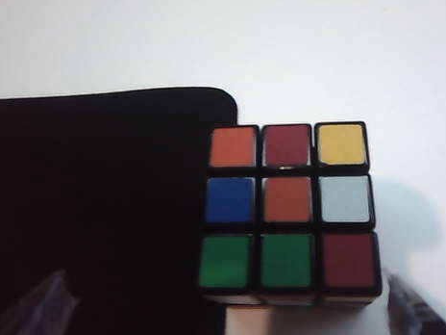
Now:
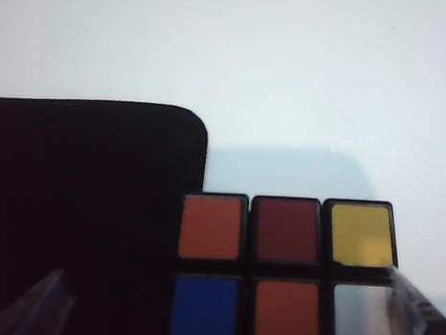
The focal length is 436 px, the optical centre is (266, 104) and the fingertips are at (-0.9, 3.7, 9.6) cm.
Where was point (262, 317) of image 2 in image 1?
[271, 200]
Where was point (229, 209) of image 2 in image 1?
[244, 135]
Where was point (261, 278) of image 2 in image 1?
[269, 176]
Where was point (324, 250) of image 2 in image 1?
[314, 156]
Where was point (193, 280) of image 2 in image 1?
[221, 180]
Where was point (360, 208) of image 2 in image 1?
[340, 126]
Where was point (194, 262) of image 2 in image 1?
[221, 169]
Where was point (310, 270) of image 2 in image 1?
[305, 169]
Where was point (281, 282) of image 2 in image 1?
[284, 178]
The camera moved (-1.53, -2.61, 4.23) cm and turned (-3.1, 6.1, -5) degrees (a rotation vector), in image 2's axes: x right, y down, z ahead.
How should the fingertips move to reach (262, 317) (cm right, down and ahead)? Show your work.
In image 1: (271, 200)
Lens distortion: small
Without the rotation = (271, 200) rotated by (3.1, -6.1, 5) degrees = (217, 174)
Parallax in y = 174 - 317 = -143 px
Pixels from centre = 174 - 104 = 70 px
Depth = (focal length × move down - pixels from centre × move ahead) / parallax = (436 × (-2.61) - 70 × 4.23) / (-143) = (-1137.96 - 296.1) / (-143) = -1434.06 / (-143) = 10.0 cm
Right of the camera = (x - centre x) × depth / focal length = (262 - 266) × 10.0 / 436 = -0.1 cm
Down from the camera = (y - centre y) × depth / focal length = (317 - 104) × 10.0 / 436 = 4.9 cm
From the fingertips = (right, down, depth) - fingertips = (-0.1, 4.9, 10.0) - (-0.9, 3.7, 9.6) = (0.8, 1.2, 0.4) cm
Would the fingertips close on that exact spot? maybe
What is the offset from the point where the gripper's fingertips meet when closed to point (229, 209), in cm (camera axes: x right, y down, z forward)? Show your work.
In image 1: (244, 135)
Lens distortion: small
Without the rotation = (244, 135) rotated by (3.1, -6.1, 5) degrees = (196, 107)
Parallax in y = 107 - 209 = -102 px
Pixels from centre = 107 - 104 = 3 px
Depth = (focal length × move down - pixels from centre × move ahead) / parallax = (436 × (-2.61) - 3 × 4.23) / (-102) = (-1137.96 - 12.69) / (-102) = -1150.65 / (-102) = 11.3 cm
Right of the camera = (x - centre x) × depth / focal length = (229 - 266) × 11.3 / 436 = -1.0 cm
Down from the camera = (y - centre y) × depth / focal length = (209 - 104) × 11.3 / 436 = 2.7 cm
From the fingertips = (right, down, depth) - fingertips = (-1.0, 2.7, 11.3) - (-0.9, 3.7, 9.6) = (-0.1, -1.0, 1.7) cm
Would the fingertips close on that exact spot? no
